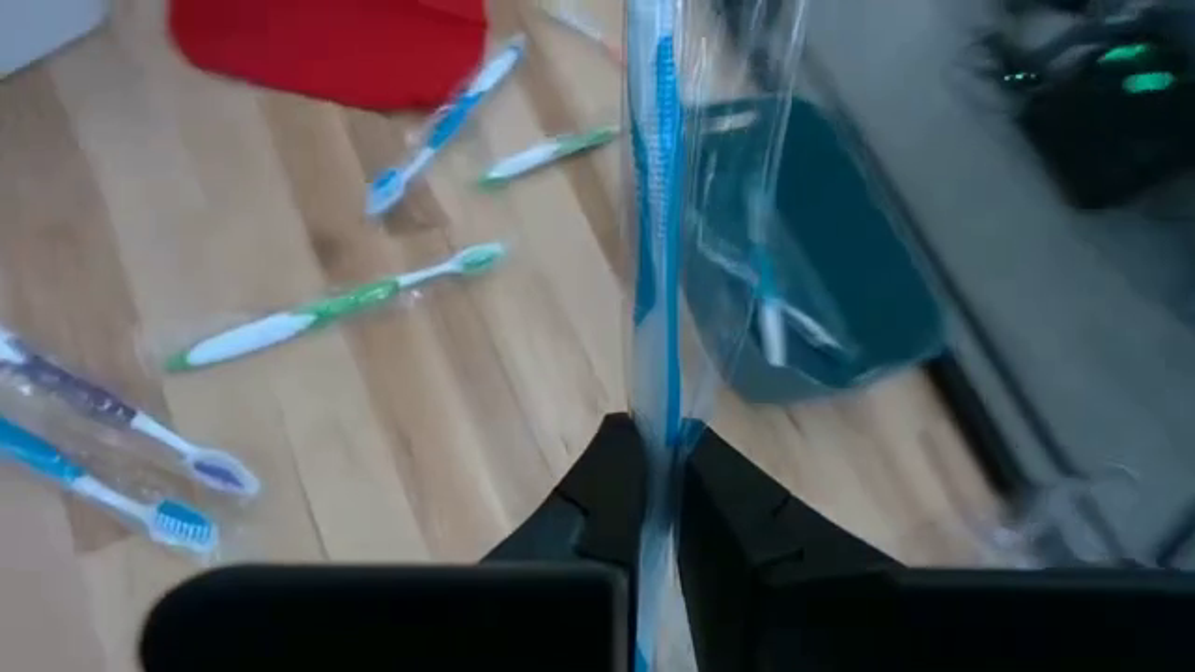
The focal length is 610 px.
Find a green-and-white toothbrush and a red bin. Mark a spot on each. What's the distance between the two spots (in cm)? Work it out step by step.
Green-and-white toothbrush: pixel (337, 310), depth ≈ 33.6 cm
Red bin: pixel (337, 45), depth ≈ 39.5 cm
Offset in the image plane ≈ 17.9 cm
Depth offset = 39.5 − 33.6 = 5.9 cm
Total distance = √(offset in the image plane² + depth offset²) = √(17.9² + 5.9²) = 18.8 cm
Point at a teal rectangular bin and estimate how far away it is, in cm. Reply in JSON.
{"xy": [843, 280], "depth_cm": 45.3}
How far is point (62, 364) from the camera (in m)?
0.281
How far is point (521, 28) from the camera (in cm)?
46.4
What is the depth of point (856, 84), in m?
2.090
